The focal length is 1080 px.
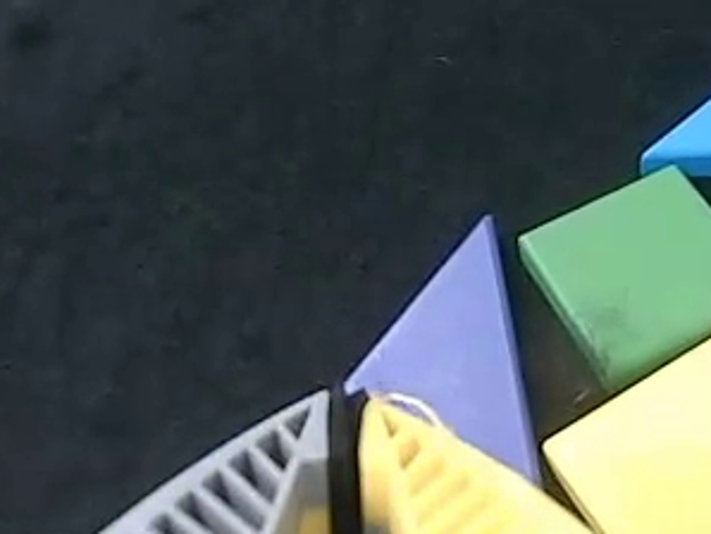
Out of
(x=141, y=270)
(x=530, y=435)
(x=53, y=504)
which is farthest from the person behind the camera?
(x=141, y=270)

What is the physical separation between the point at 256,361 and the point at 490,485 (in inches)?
4.11

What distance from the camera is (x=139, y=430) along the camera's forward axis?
0.212 metres

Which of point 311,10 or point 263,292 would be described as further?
point 311,10

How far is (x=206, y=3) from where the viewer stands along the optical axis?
0.271m

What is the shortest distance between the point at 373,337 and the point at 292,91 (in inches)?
2.70

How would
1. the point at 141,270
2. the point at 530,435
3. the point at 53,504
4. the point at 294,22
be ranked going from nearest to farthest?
the point at 530,435
the point at 53,504
the point at 141,270
the point at 294,22

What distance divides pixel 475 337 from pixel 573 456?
0.095ft

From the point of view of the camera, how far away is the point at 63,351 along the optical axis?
225 millimetres

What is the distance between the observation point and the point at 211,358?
217mm

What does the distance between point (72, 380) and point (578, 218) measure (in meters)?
0.105

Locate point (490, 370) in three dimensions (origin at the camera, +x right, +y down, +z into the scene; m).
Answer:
(0.024, 0.019, 0.193)

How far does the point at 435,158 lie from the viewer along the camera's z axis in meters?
0.230

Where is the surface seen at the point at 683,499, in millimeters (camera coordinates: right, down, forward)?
(53, 37, 174)

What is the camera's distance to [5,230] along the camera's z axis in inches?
9.69

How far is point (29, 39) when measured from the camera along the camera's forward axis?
0.910 ft

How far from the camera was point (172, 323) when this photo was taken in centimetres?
22.3

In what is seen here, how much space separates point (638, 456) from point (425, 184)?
0.249ft

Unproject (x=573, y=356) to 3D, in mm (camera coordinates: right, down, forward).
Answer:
(40, 17, 199)

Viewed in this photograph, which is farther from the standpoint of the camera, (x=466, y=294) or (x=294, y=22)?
(x=294, y=22)

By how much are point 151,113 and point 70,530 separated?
9.9 centimetres

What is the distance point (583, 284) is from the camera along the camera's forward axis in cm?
19.7

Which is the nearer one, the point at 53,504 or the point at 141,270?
the point at 53,504
